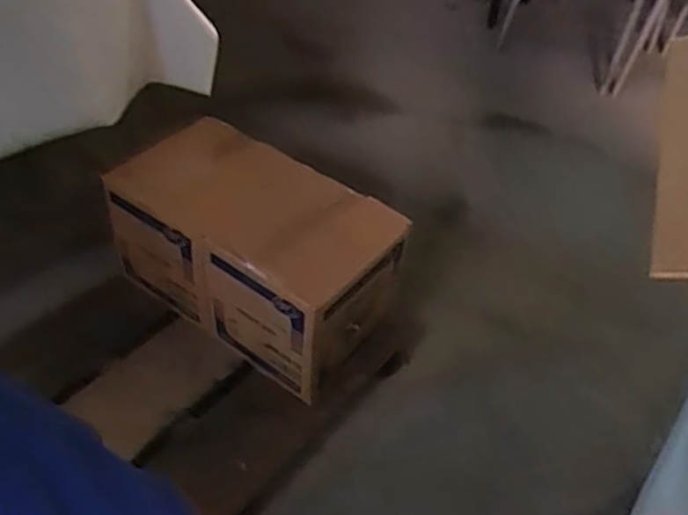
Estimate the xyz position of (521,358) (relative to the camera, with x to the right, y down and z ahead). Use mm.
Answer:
(489, 278, 1877)

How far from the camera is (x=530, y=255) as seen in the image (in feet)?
6.407

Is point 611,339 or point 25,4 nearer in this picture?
point 25,4

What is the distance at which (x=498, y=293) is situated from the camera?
1.953m

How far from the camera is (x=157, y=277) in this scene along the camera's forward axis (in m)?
1.490

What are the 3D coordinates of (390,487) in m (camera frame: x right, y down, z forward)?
(0.094, 0.467, 1.383)

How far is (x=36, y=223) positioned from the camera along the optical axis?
1626 millimetres

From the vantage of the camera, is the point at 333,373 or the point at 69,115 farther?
the point at 333,373

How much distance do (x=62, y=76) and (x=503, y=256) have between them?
1.290 meters

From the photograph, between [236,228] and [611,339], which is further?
[611,339]

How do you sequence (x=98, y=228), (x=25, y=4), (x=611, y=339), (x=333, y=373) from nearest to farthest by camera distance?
(x=25, y=4), (x=333, y=373), (x=98, y=228), (x=611, y=339)

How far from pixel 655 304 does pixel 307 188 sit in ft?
3.290

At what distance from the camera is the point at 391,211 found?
55.34 inches

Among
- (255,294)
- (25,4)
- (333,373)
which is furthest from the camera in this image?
(333,373)

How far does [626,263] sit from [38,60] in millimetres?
1528

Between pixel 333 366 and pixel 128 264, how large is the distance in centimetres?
55.6

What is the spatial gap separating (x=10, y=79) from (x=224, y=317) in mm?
601

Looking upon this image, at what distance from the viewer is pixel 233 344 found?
4.808 feet

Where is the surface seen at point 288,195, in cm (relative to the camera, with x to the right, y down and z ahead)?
(-11.9, -13.2, 144.4)

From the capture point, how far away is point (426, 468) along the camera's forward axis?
1395 millimetres

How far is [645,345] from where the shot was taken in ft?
5.742

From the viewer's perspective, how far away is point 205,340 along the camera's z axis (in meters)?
1.514

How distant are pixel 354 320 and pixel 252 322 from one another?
210mm
